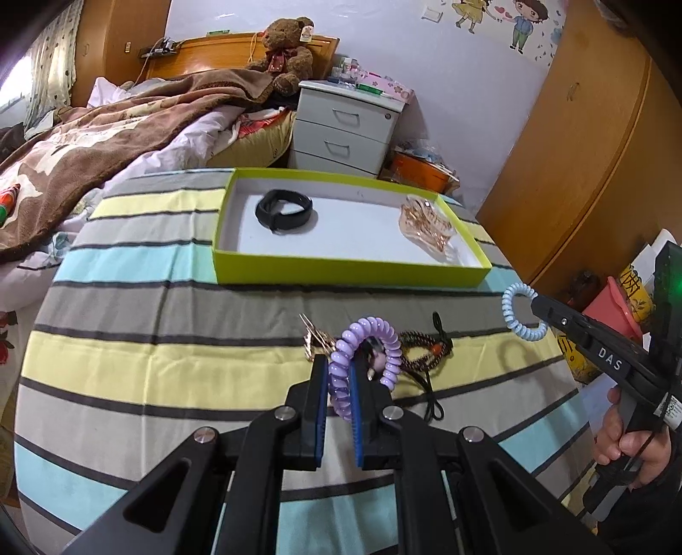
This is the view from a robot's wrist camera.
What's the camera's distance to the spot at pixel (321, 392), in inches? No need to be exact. 3 inches
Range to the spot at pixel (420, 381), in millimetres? 183 millimetres
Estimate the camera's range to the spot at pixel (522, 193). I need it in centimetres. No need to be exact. 86 centimetres
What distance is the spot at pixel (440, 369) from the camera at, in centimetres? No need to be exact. 20 centimetres
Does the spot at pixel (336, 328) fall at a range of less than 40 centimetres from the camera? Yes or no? yes
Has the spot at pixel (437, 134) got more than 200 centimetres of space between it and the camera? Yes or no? no
